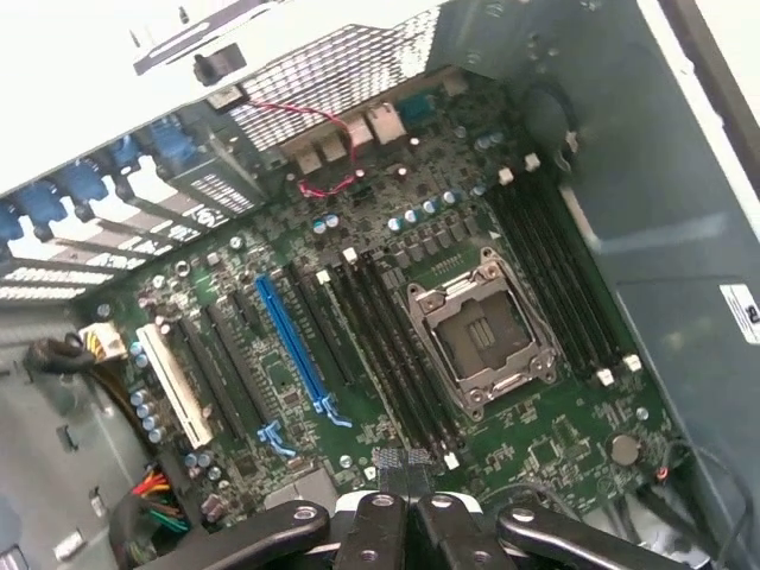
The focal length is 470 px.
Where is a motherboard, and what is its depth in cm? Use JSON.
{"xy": [423, 308], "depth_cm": 31.4}
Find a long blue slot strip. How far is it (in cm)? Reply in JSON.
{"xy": [289, 335], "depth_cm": 31.1}
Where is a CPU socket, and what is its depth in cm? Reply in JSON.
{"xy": [489, 343], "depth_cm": 31.8}
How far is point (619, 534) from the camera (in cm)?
33.4
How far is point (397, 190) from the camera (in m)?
0.32
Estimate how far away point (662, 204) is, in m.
0.23
